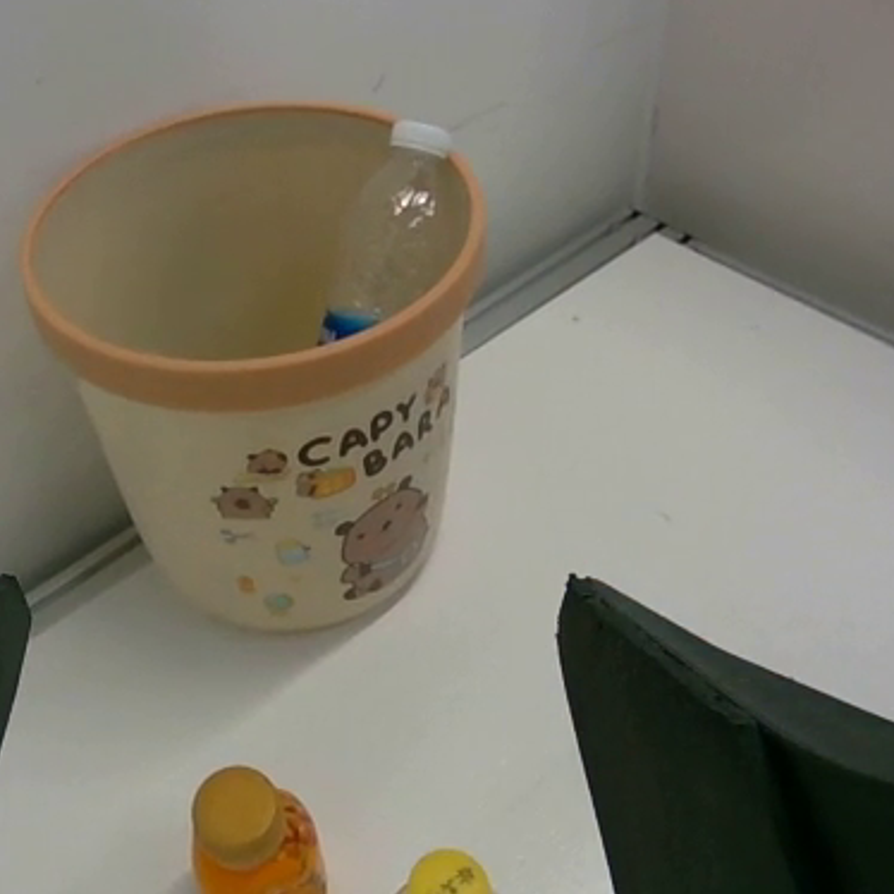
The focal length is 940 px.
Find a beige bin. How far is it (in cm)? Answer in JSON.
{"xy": [280, 464], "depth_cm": 46.3}
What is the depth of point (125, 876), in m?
0.510
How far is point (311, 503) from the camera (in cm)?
48.9
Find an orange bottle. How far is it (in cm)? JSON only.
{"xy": [259, 871], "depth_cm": 42.2}
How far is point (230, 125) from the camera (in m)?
0.559
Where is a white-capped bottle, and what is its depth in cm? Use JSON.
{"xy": [397, 242], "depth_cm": 49.5}
